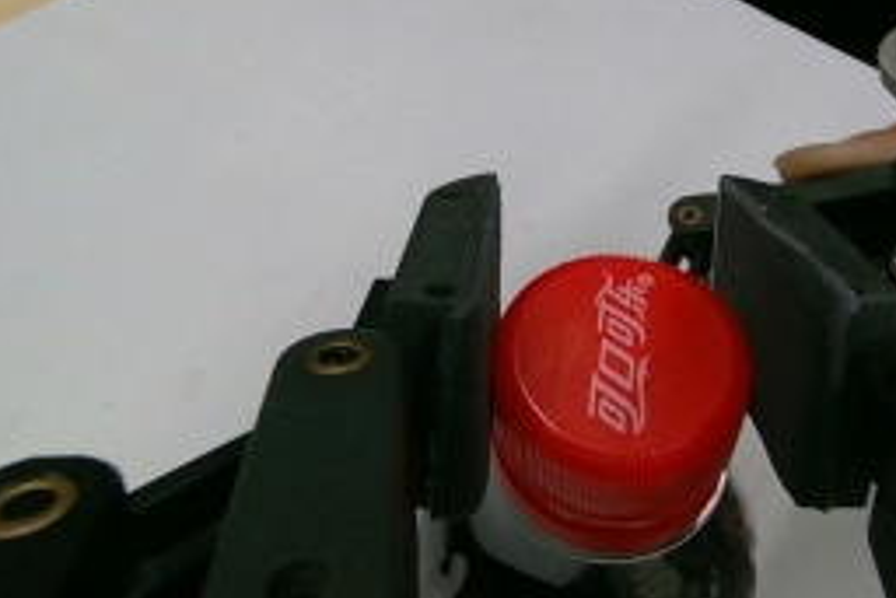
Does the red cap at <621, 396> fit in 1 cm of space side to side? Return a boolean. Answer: False
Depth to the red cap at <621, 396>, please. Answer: 8.7 cm.
